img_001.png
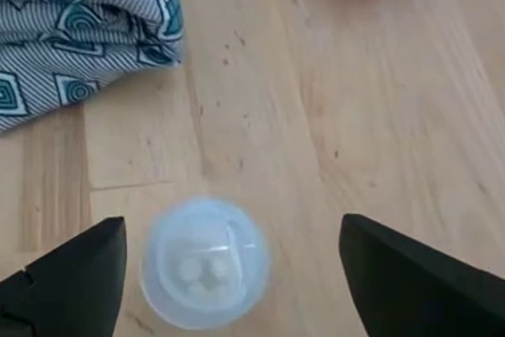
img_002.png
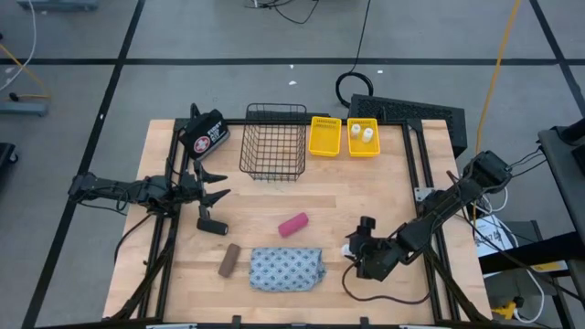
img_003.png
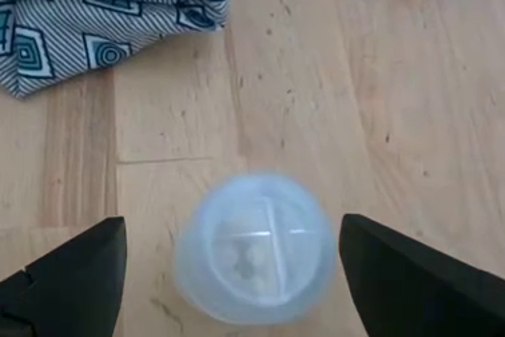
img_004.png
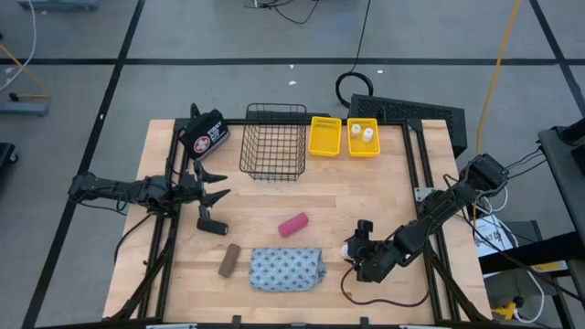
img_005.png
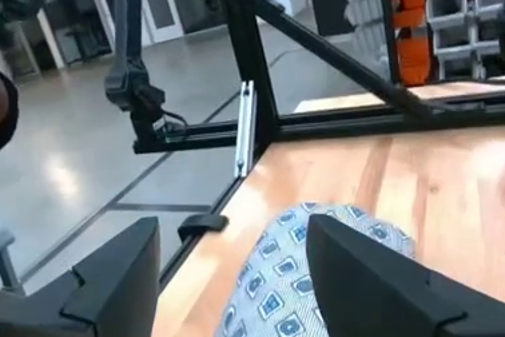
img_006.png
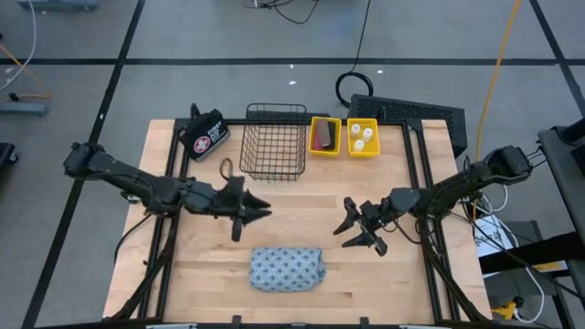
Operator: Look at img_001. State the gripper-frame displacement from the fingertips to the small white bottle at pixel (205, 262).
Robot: 0.7 cm to the left / 0.4 cm down / 0.6 cm back.
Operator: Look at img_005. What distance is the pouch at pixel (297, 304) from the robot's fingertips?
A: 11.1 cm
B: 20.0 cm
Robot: B
